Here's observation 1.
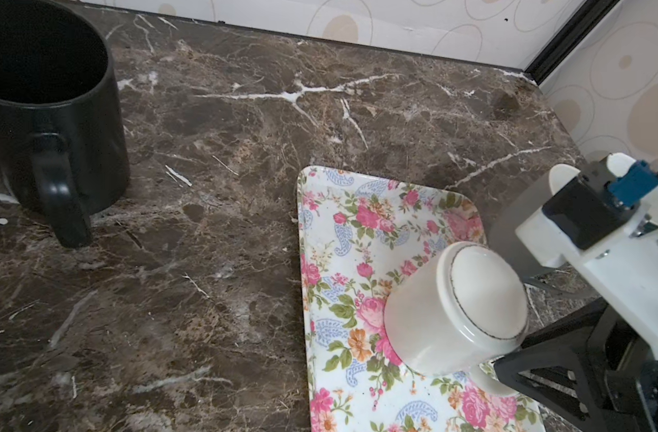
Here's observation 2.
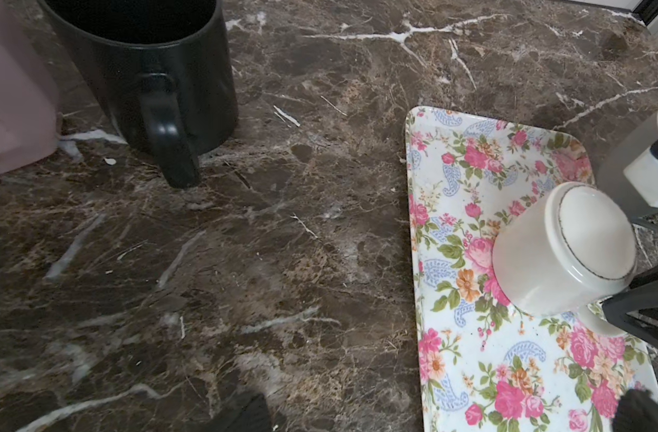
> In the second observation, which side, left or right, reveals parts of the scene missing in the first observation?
Left
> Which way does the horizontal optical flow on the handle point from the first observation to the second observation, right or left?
Right
